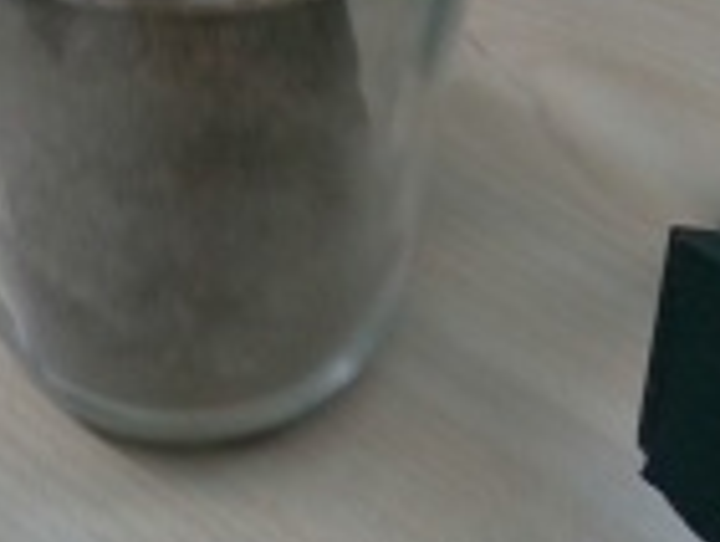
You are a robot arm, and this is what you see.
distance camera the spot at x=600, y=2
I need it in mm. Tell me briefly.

The depth of the spot at x=600, y=2 is 246 millimetres.

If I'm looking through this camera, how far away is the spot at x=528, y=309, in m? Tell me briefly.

Along the camera's viewing axis, the spot at x=528, y=309 is 0.197 metres out.

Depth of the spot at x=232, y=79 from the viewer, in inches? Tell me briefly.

The spot at x=232, y=79 appears at a camera distance of 4.8 inches.

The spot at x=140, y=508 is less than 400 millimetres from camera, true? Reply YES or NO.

YES.

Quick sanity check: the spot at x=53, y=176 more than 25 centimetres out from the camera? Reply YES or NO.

NO.

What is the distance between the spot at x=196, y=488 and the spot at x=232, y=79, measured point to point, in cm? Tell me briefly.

The spot at x=196, y=488 and the spot at x=232, y=79 sit about 7.1 centimetres from each other.

